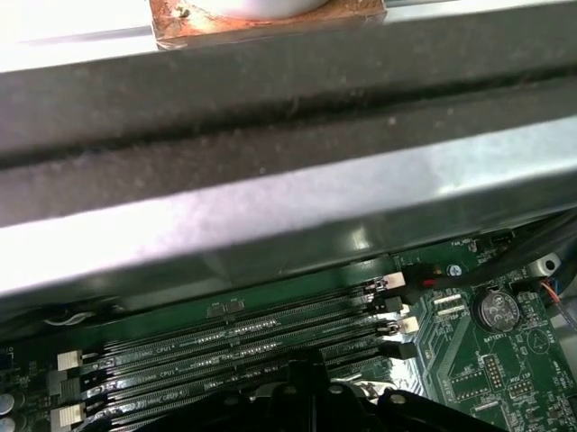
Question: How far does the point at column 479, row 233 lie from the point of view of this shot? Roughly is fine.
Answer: It's about 19 cm away.

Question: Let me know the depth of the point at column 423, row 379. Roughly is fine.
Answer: Roughly 17 cm from the viewpoint.

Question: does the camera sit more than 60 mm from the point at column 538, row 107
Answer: No.

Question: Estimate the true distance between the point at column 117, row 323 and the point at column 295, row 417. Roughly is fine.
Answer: About 11 cm.

